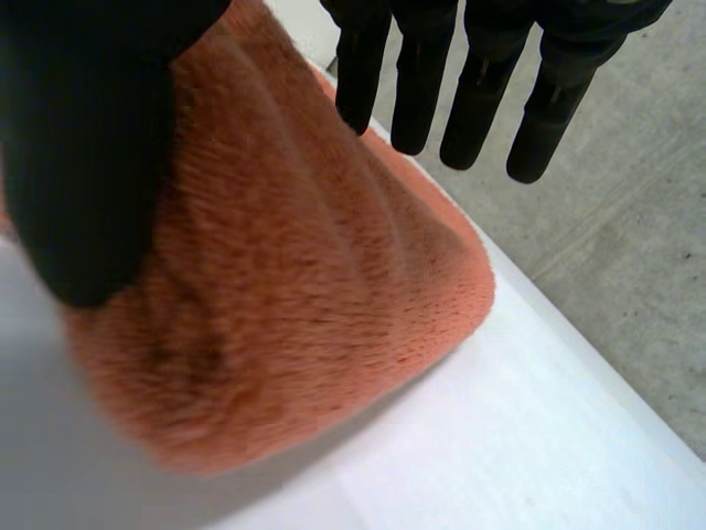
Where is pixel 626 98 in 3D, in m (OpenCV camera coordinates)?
(0.360, -0.211, 0.560)

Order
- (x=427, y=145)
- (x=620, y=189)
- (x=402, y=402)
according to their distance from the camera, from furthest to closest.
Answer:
1. (x=427, y=145)
2. (x=620, y=189)
3. (x=402, y=402)

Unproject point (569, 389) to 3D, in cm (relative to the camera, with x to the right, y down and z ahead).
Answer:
(16.1, 9.3, 31.4)

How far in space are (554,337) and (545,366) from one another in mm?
107

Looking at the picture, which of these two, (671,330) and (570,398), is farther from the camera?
(671,330)

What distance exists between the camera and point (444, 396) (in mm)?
187

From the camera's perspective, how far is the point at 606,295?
554mm

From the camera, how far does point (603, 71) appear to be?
1.897 feet

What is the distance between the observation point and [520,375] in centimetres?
26.4

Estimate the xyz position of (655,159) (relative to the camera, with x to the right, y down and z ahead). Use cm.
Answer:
(38.1, -12.7, 53.5)

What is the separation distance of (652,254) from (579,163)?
149 mm

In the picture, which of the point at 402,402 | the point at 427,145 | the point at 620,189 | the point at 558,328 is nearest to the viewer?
the point at 402,402

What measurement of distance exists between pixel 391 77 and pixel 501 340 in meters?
0.63

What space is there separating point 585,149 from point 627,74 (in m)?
0.10

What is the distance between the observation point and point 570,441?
242mm

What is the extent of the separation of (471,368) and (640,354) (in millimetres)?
424

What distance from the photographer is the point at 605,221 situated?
56.2 centimetres

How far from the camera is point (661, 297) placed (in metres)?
0.52

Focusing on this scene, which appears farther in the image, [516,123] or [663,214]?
[516,123]

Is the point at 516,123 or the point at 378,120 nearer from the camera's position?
the point at 516,123

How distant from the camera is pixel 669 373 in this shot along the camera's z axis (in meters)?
0.51

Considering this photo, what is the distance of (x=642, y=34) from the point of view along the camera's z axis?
556 millimetres

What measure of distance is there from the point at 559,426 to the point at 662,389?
0.37 m
